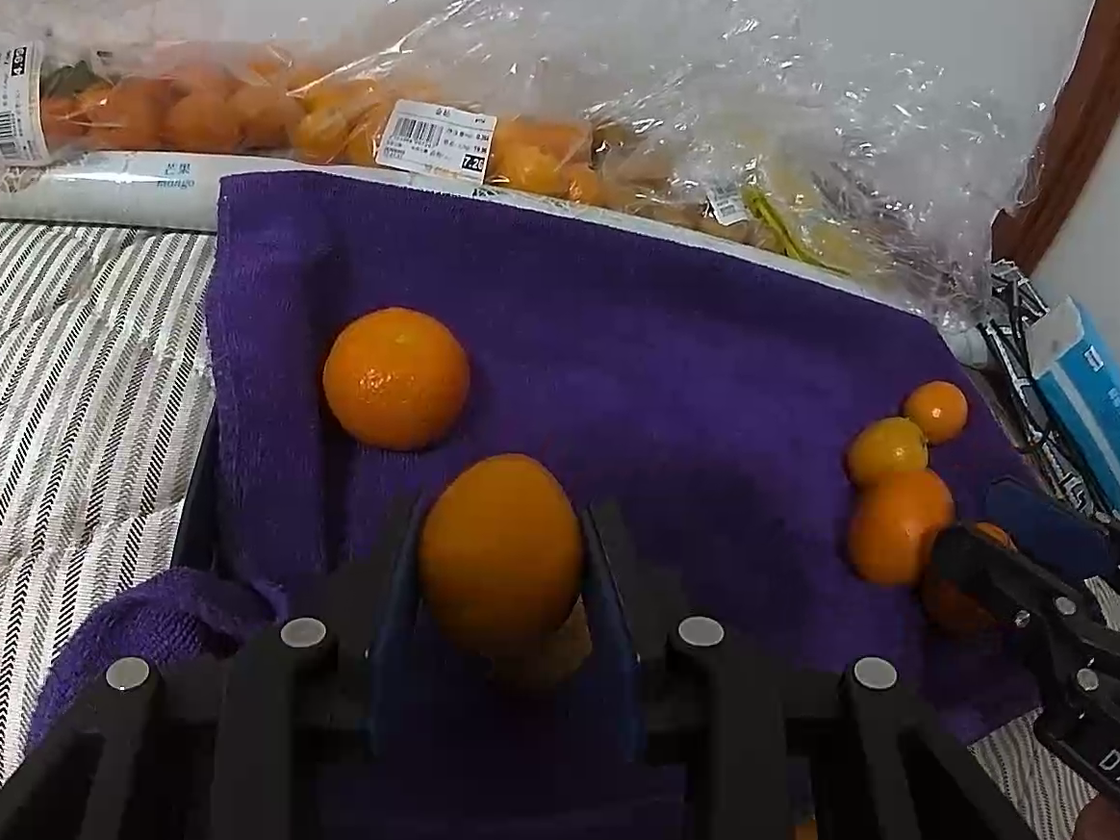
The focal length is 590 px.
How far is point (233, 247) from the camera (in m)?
0.165
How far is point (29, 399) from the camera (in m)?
0.149
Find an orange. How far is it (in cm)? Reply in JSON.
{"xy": [394, 376], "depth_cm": 15.4}
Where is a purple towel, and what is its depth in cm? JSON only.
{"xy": [699, 390], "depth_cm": 22.3}
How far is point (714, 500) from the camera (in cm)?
18.5
